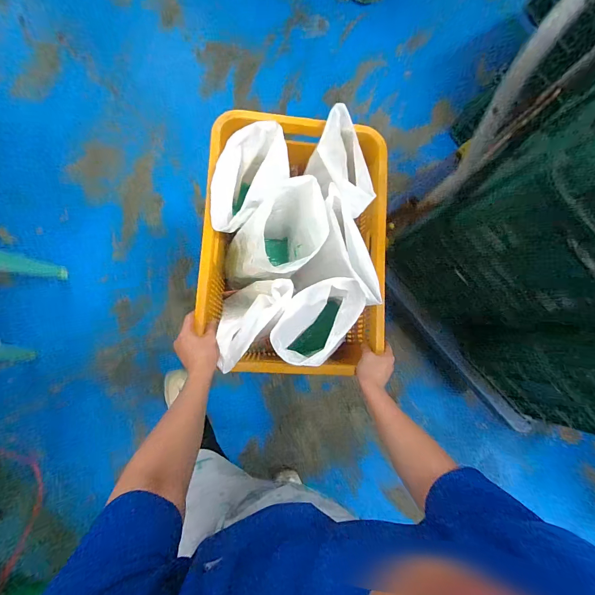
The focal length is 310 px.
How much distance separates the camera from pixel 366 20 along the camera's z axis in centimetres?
136.1

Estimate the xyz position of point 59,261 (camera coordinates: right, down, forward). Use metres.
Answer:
(-0.856, -0.128, 1.118)

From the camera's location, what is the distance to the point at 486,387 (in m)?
1.061

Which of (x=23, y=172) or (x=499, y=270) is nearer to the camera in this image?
(x=499, y=270)

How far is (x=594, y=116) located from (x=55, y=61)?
5.615ft

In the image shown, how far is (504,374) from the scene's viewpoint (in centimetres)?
96.4

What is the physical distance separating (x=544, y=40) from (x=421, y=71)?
3.586ft

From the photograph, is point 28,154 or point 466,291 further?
point 28,154

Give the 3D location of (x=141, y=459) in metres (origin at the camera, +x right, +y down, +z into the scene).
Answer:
(-0.174, 0.181, 0.347)

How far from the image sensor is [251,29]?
1.278m

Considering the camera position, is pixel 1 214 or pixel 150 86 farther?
pixel 150 86

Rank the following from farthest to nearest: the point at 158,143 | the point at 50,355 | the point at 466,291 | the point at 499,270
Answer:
the point at 158,143
the point at 50,355
the point at 466,291
the point at 499,270

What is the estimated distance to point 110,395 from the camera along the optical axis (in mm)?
1123

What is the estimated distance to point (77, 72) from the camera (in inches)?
47.90

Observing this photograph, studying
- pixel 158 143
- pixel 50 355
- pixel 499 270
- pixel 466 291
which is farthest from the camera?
pixel 158 143

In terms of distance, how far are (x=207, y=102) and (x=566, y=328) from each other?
1380 millimetres

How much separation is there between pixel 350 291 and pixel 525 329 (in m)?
0.542

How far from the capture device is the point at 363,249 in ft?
1.895

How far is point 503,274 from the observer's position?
2.407 feet

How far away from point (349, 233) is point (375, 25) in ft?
4.373

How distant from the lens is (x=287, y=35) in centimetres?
129.1

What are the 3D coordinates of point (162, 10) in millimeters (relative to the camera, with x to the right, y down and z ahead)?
(-547, -1161, 1260)

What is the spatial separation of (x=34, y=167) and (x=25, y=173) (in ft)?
0.121
